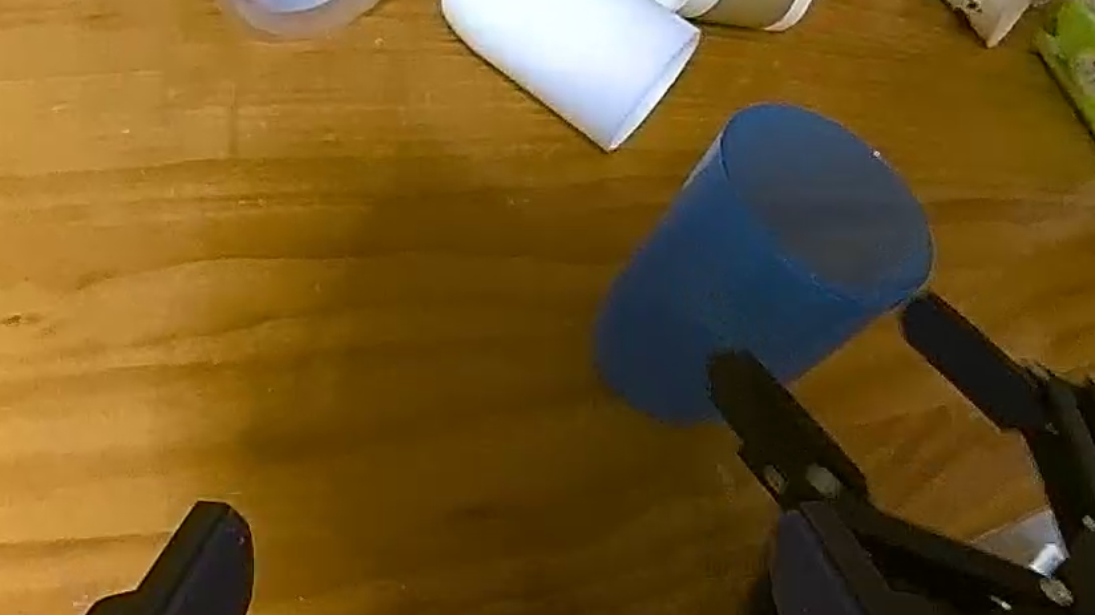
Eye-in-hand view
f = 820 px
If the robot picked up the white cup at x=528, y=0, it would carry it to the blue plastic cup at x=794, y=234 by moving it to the right in the frame.
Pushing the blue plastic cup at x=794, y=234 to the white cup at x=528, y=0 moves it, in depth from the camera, farther
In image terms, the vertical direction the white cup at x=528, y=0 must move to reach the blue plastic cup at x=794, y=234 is down.
